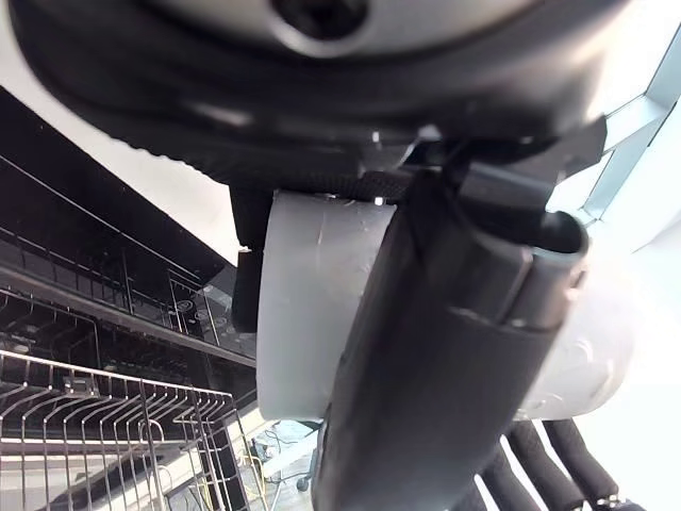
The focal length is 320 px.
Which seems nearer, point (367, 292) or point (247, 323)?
point (367, 292)

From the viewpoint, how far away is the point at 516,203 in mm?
55

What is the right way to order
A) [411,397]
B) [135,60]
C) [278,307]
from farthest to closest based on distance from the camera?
1. [278,307]
2. [411,397]
3. [135,60]

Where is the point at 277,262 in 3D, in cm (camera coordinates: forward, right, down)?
(8.9, -2.1, -0.1)

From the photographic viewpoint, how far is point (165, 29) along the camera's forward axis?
0.128ft

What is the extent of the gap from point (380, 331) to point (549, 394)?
72 mm

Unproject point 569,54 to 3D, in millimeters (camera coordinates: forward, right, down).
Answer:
(42, 28, -28)

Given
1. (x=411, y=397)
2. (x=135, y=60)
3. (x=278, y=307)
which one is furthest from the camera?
(x=278, y=307)

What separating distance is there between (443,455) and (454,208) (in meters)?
0.053

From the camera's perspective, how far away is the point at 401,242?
60 millimetres

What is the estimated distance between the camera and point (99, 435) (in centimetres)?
39.1

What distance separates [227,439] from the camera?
558 millimetres

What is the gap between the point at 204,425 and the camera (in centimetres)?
50.6

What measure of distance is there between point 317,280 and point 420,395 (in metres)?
0.042

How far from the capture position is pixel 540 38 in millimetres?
41

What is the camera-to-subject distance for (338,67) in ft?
0.142

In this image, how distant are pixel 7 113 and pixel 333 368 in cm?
22.6

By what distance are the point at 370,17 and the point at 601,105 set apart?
39 mm

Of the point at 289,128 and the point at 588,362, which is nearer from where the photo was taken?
the point at 289,128

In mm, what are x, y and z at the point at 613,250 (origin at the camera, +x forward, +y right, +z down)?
(100, 81, -5)

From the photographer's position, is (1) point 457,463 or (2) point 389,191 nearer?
(1) point 457,463

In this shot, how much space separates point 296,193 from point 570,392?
0.106 metres

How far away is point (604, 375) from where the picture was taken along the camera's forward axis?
10.0 cm
